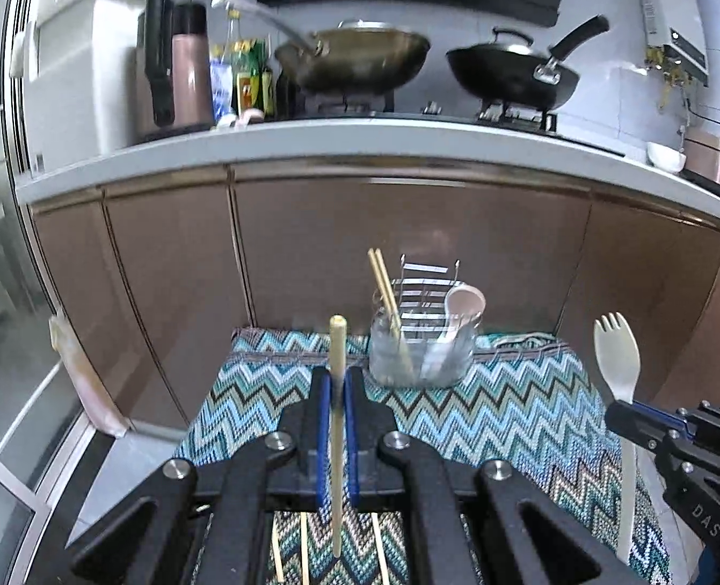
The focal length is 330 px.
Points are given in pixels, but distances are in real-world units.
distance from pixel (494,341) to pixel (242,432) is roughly 43 cm
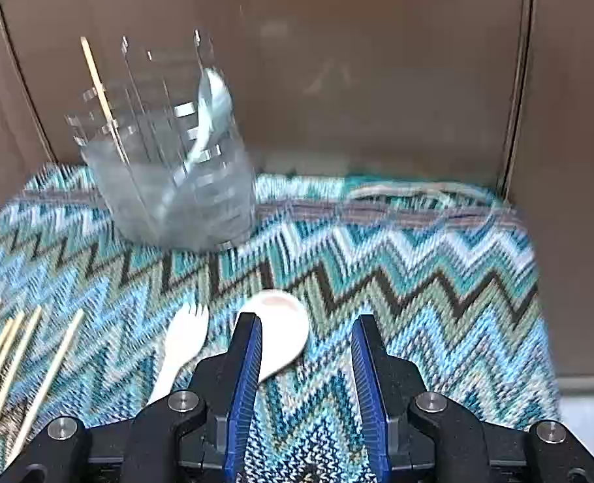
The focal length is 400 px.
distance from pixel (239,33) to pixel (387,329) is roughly 28 cm
